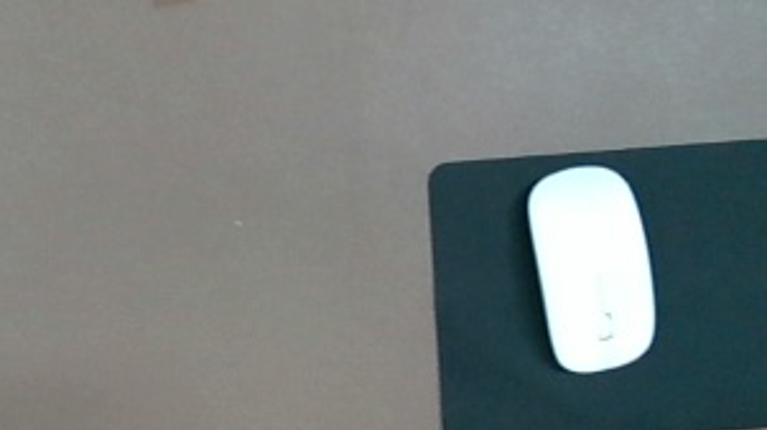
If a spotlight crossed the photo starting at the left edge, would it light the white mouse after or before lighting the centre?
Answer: after
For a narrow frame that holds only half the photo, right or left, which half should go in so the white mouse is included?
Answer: right
